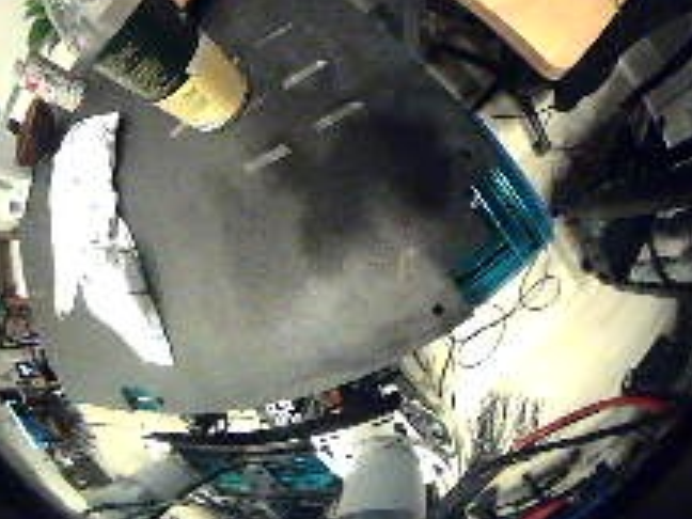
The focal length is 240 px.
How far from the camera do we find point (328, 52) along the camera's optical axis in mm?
178

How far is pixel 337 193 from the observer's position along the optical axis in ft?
0.65

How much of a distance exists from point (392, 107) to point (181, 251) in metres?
0.26

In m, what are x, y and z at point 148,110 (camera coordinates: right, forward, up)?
(-0.275, 0.218, 0.176)

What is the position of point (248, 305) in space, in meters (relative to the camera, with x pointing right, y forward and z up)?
(-0.090, 0.226, -0.048)

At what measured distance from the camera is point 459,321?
0.20 meters

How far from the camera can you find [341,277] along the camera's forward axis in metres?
0.21

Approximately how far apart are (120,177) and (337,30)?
1.157 feet

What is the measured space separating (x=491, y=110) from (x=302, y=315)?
1.14 meters

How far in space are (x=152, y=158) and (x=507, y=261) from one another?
405 millimetres

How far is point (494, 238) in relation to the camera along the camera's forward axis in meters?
0.21

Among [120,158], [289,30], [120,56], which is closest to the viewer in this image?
[120,56]

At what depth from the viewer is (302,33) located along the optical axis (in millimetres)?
177

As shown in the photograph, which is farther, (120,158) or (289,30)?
(120,158)

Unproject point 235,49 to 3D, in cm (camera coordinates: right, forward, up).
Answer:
(-13.4, 18.9, 23.7)

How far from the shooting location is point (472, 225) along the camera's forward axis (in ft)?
0.62

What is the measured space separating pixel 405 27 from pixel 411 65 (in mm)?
446

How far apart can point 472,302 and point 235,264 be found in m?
0.21

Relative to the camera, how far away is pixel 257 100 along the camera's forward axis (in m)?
0.20

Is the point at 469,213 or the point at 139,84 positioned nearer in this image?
the point at 139,84

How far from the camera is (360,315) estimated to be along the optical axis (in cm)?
21.2

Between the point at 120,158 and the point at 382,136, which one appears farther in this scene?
the point at 120,158

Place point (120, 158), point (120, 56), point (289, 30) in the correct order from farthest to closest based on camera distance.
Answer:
point (120, 158) → point (289, 30) → point (120, 56)
